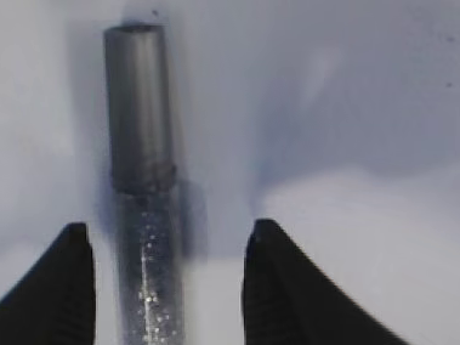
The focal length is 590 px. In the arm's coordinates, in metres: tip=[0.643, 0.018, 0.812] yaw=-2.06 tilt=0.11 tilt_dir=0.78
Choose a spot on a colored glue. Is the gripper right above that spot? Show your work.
Colored glue: pixel (145, 256)
Where the gripper would land: (166, 229)
Gap right in the image ~ -0.004 m
Gap up in the image ~ -0.007 m
Image right, in the arm's axes = (cos(yaw), sin(yaw)) = (cos(-2.06), sin(-2.06)) = (-0.470, -0.883)
Image up, in the arm's axes = (-sin(yaw), cos(yaw)) = (0.883, -0.470)
Move = gap right * image right + gap up * image up = -0.004 * (-0.470, -0.883) + (-0.007) * (0.883, -0.470) = (-0.004, 0.007) m
Goal = tip + move = (0.643, 0.018) + (-0.004, 0.007) = (0.639, 0.025) m
Distance to move = sqrt((-0.004)**2 + 0.007**2) = 0.008 m
Lined up (within 0.02 m)? 0.008 < 0.02, so yes
